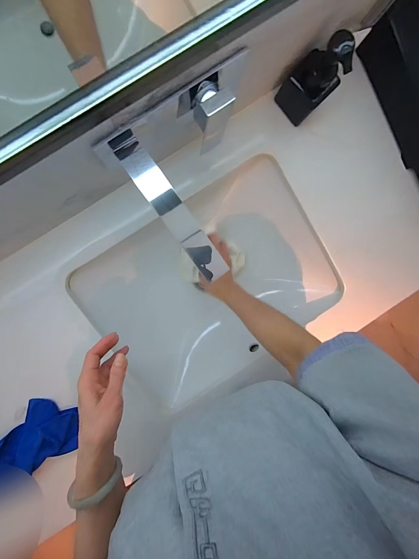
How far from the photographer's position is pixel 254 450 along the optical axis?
234mm

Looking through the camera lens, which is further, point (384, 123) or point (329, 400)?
point (384, 123)

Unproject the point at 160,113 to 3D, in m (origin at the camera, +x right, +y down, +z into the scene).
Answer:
(-0.074, -0.250, 0.380)

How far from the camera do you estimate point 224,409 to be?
1.045ft

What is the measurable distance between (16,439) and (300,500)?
20.87 inches

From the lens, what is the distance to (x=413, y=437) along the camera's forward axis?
7.00 inches

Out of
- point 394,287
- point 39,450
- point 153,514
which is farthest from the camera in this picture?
point 394,287

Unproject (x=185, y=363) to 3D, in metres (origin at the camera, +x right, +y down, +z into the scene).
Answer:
(-0.055, 0.189, 0.567)

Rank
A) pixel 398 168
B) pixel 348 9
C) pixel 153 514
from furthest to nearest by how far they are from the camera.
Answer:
pixel 398 168 → pixel 348 9 → pixel 153 514

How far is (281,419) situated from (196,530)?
0.127 metres

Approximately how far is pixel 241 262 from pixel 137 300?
0.258 meters

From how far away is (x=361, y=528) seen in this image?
0.524 feet

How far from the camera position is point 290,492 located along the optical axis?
193 millimetres

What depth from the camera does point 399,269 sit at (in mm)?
563

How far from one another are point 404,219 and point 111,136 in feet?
1.926

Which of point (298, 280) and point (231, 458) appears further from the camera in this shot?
point (298, 280)

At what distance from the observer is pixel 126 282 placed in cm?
52.2

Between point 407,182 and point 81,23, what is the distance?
2.089 ft

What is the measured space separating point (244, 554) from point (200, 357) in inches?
16.60

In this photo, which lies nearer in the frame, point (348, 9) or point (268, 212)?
point (348, 9)

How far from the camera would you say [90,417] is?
0.315 meters

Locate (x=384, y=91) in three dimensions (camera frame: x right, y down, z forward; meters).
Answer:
(0.328, -0.352, 0.472)

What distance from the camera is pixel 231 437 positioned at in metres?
0.260
